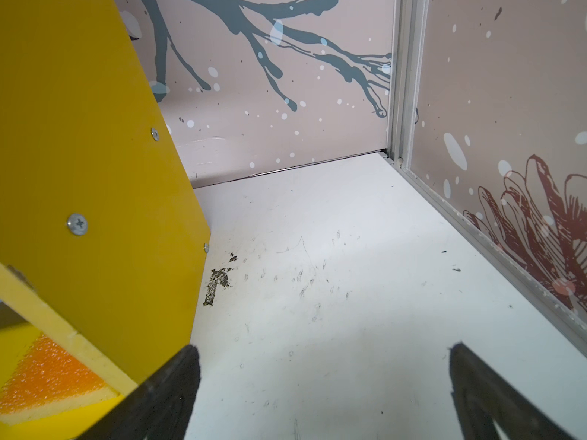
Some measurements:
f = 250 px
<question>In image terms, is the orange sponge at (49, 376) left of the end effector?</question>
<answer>yes</answer>
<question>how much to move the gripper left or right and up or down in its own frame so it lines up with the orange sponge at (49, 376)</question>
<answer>You'd move 8 in left and 3 in down.</answer>
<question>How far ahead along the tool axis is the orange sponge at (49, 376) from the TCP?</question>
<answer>Looks like 2 in.</answer>
